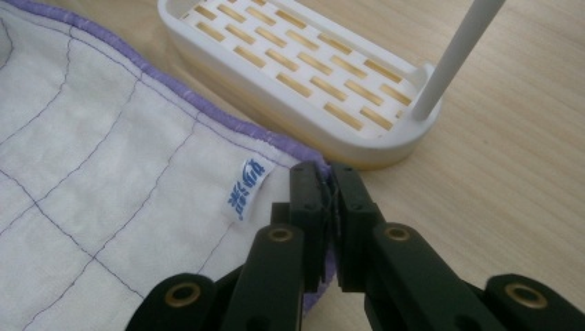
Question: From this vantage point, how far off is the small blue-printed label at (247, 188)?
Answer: 12.0 cm

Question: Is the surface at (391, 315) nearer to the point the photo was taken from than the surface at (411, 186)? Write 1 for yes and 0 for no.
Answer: 1

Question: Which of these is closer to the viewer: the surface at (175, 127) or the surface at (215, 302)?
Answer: the surface at (215, 302)

